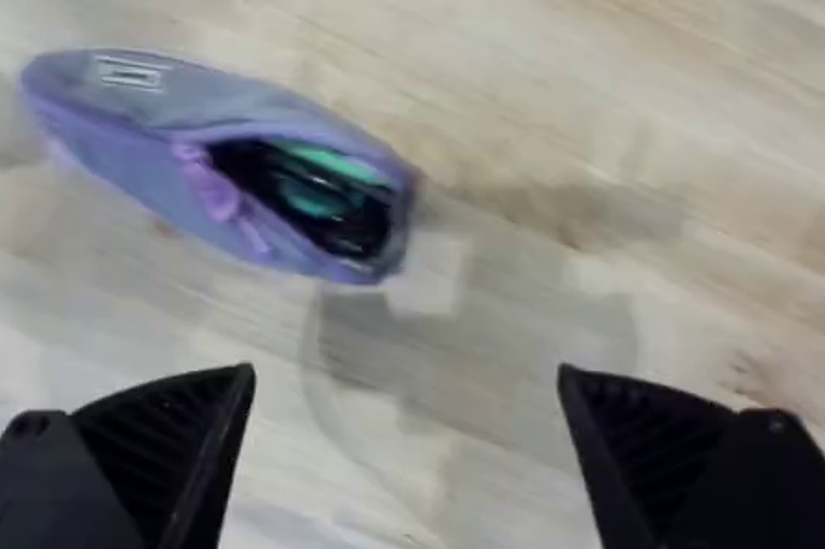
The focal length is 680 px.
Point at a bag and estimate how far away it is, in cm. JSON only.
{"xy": [262, 175], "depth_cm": 37.8}
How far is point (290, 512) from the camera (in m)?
0.452
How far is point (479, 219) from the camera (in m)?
0.428
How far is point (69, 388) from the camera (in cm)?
44.0
